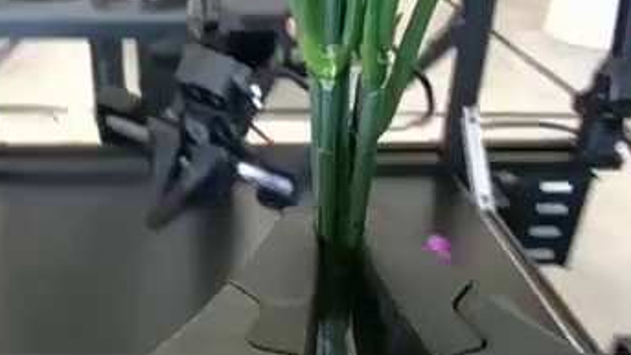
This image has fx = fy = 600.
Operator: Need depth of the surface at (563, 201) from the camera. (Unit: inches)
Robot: 38 in
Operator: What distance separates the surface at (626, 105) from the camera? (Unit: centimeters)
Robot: 89 cm
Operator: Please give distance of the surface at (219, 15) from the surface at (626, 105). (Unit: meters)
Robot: 0.67 m
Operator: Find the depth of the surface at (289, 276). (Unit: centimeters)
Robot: 8 cm
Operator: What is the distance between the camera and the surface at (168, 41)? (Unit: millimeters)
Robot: 1139 mm
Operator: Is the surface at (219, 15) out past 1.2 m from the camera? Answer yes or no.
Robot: No
